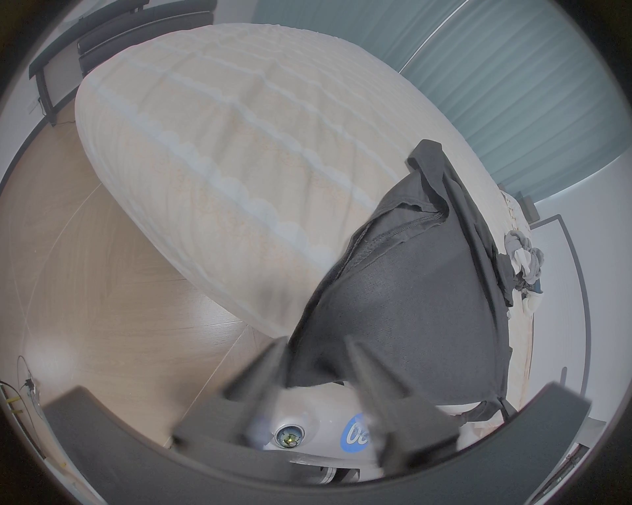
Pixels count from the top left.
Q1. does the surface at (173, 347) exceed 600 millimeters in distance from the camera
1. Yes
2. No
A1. 2

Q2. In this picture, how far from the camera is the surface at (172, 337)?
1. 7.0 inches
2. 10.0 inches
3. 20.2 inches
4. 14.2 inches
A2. 4

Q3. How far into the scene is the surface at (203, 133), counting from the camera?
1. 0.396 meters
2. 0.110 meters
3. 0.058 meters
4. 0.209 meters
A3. 2

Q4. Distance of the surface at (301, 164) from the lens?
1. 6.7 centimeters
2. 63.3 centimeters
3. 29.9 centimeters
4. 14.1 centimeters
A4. 4

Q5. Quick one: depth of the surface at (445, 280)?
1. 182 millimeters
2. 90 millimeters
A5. 1

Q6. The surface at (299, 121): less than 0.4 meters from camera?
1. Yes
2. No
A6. 1

